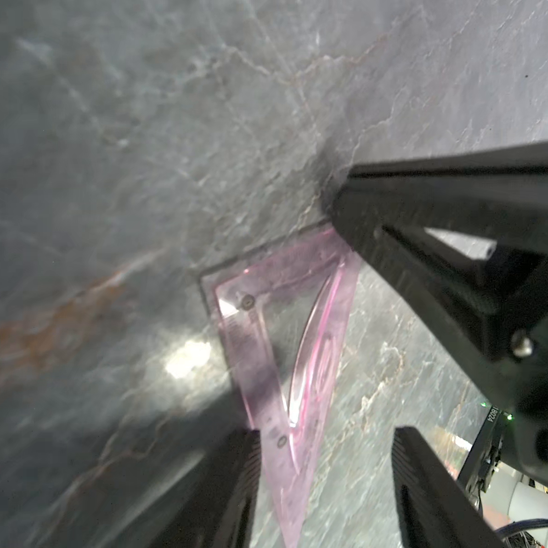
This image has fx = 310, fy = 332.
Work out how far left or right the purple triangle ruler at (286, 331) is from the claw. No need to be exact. Something like 11 mm left.
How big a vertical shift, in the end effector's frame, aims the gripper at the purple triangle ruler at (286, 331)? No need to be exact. Around 26 mm up, I think.
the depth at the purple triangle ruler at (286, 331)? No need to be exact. 100 mm.
